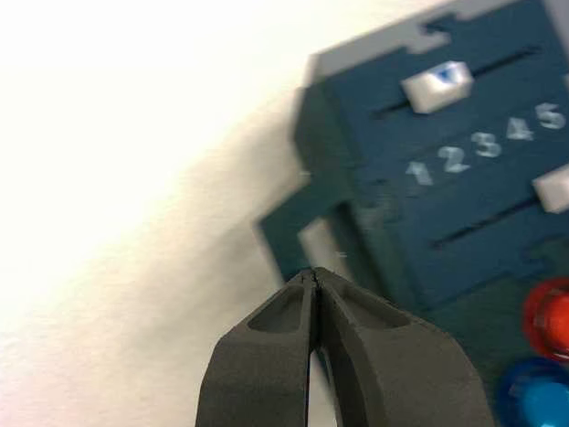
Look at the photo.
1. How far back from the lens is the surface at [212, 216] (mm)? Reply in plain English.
The estimated depth of the surface at [212, 216] from the camera is 236 mm.
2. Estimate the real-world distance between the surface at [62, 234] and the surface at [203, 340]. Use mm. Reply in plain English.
A straight line from the surface at [62, 234] to the surface at [203, 340] would be 103 mm long.
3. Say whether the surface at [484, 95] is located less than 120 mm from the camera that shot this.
no
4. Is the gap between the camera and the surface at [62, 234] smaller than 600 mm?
yes
